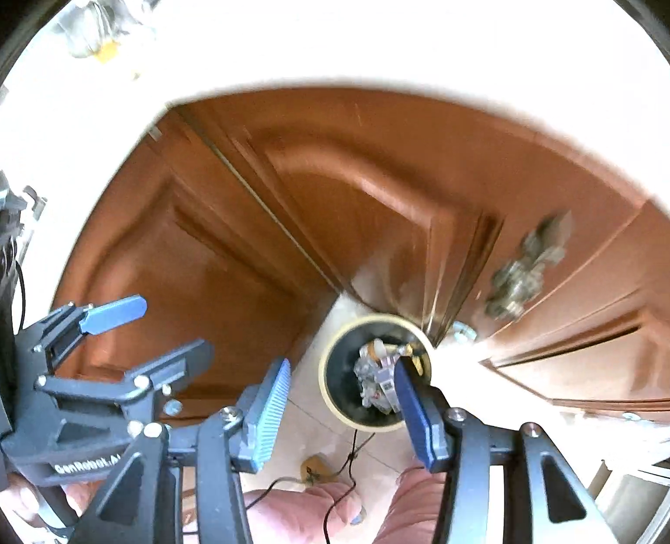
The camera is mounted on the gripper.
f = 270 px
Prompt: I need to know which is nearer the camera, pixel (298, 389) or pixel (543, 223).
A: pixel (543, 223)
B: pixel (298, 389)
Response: A

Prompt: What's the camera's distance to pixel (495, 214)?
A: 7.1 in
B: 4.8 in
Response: B

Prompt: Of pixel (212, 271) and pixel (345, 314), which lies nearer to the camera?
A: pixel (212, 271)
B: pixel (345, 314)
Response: A

